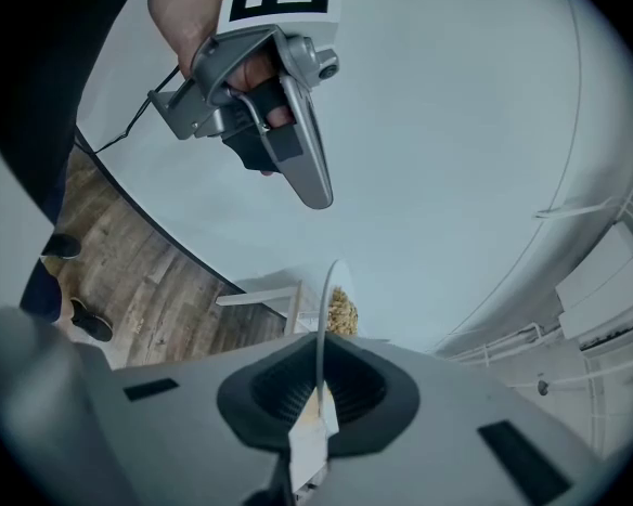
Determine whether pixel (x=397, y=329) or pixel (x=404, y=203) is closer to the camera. pixel (x=404, y=203)
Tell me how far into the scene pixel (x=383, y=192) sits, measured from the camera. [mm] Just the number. 550
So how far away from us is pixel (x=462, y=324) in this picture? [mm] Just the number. 1671
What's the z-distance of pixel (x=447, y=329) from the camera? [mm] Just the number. 1892
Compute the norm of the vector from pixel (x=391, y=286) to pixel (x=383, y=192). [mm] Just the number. 704
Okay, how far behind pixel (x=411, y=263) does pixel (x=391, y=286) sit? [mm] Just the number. 199
